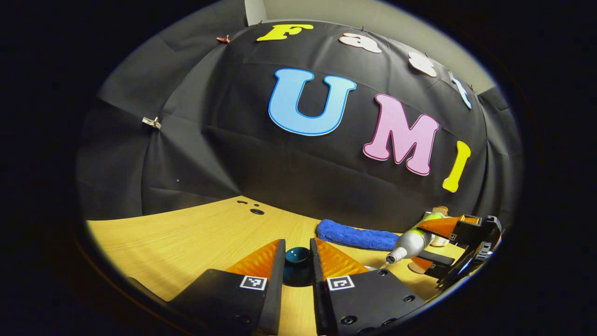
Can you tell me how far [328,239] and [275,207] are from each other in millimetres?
326

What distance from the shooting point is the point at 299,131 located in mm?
539

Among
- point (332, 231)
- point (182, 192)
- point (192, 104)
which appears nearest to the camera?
point (332, 231)

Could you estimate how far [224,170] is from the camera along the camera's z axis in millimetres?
622

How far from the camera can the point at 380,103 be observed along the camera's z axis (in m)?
0.488

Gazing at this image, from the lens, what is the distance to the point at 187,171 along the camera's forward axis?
53.6 cm

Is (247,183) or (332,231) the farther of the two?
(247,183)

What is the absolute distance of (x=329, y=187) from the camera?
1.875ft

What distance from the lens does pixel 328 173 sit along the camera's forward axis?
56.2 centimetres

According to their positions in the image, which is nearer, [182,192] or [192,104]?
[192,104]

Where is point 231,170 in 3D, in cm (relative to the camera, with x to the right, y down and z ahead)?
(-30.5, -0.8, 62.3)

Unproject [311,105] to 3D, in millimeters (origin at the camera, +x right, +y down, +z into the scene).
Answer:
(50, -293, 527)

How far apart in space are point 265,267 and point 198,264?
0.184 m

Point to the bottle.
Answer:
(410, 243)

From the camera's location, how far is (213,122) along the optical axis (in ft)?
1.865

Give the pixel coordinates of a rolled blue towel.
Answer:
[356,235]

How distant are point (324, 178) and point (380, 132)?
30.5 cm

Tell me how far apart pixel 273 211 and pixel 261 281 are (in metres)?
0.567

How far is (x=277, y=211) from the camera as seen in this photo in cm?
60.8
